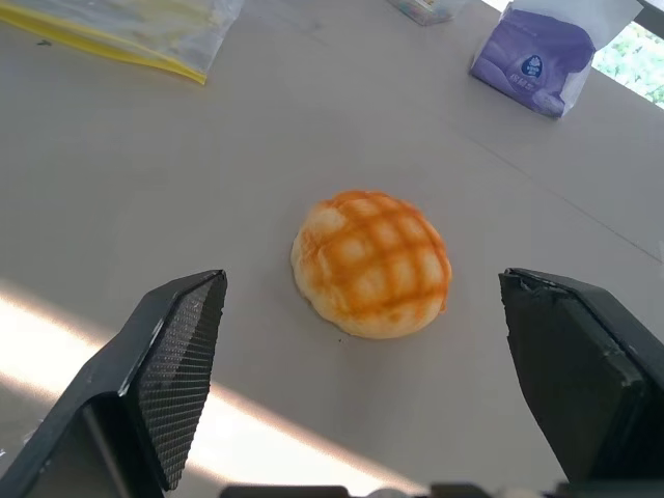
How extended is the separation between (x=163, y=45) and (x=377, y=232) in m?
0.223

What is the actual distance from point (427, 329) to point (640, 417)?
0.169 m

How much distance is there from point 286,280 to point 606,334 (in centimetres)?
17.2

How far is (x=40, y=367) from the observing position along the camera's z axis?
0.528 feet

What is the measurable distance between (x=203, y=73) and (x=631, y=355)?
0.986ft

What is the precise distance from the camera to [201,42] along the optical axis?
0.316 meters

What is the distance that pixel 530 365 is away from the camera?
85 mm

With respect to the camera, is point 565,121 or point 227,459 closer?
point 227,459

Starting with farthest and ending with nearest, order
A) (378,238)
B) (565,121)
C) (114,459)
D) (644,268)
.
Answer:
(565,121)
(644,268)
(378,238)
(114,459)

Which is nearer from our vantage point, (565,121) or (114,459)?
(114,459)

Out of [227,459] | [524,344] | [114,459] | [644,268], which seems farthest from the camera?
[644,268]

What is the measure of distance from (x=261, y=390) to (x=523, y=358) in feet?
0.424

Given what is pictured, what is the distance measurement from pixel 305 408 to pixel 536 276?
13.3 cm

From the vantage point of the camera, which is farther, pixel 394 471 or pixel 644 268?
pixel 644 268

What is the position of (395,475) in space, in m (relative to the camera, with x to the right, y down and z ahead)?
(0.030, 0.101, 0.183)

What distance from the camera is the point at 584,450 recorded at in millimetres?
68

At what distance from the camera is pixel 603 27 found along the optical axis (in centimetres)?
41.0

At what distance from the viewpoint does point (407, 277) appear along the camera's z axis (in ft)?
0.683

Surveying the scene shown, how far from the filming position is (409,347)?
218 mm

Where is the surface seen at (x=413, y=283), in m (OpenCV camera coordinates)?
(0.044, 0.017, 0.209)

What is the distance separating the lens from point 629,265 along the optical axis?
34.1 centimetres

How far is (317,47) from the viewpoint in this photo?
385 mm

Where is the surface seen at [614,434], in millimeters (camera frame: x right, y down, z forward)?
(44, 28, 62)
